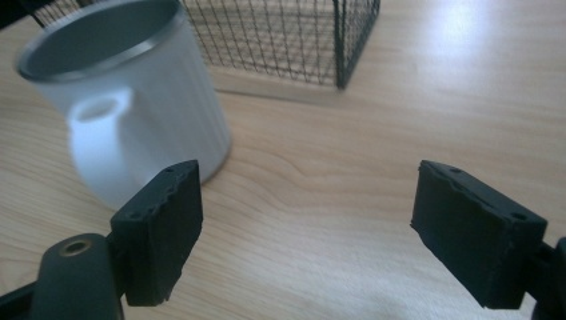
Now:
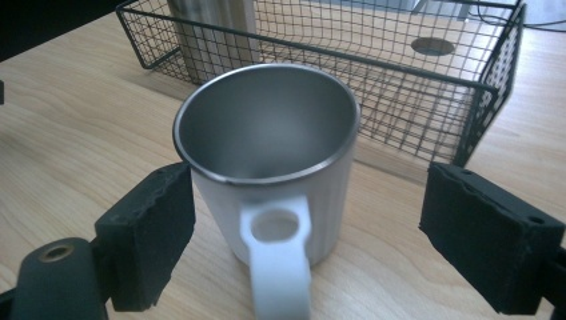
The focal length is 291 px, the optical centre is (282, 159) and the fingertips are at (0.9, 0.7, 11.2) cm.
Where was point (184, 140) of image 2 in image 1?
[32, 65]
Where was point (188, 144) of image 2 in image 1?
[35, 67]
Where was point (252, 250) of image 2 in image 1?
[74, 130]
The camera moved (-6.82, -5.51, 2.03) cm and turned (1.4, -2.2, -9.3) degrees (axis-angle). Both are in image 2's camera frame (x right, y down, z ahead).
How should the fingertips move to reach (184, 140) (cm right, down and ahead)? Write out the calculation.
Same point in image 1: (32, 65)
Lens distortion: small
With the camera's turn undone = (32, 65) rotated by (-1.4, 2.2, 9.3) degrees = (70, 39)
Disparity in x = 70 - 184 = -114 px
Pixels from centre = 70 - 282 = -212 px
Depth = (focal length * move right - pixels from centre * move ahead) / disparity = (291 * (-6.82) - (-212) * 2.03) / (-114) = (-1984.62 - (-430.36)) / (-114) = -1554.26 / (-114) = 13.6 cm
Right of the camera = (x - centre x) * depth / focal length = (184 - 282) * 13.6 / 291 = -4.6 cm
Down from the camera = (y - centre y) * depth / focal length = (140 - 159) * 13.6 / 291 = -0.9 cm
Offset = (right, down, depth) - fingertips = (-4.6, -0.9, 13.6) - (0.9, 0.7, 11.2) = (-5.5, -1.6, 2.4) cm
Between the fingers? no
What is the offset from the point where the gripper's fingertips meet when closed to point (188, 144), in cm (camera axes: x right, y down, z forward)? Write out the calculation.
Same point in image 1: (35, 67)
Lens distortion: small
With the camera's turn undone = (35, 67) rotated by (-1.4, 2.2, 9.3) degrees = (72, 41)
Disparity in x = 72 - 188 = -116 px
Pixels from centre = 72 - 282 = -210 px
Depth = (focal length * move right - pixels from centre * move ahead) / disparity = (291 * (-6.82) - (-210) * 2.03) / (-116) = (-1984.62 - (-426.3)) / (-116) = -1558.32 / (-116) = 13.4 cm
Right of the camera = (x - centre x) * depth / focal length = (188 - 282) * 13.4 / 291 = -4.3 cm
Down from the camera = (y - centre y) * depth / focal length = (144 - 159) * 13.4 / 291 = -0.7 cm
Offset = (right, down, depth) - fingertips = (-4.3, -0.7, 13.4) - (0.9, 0.7, 11.2) = (-5.2, -1.4, 2.2) cm
Between the fingers? no
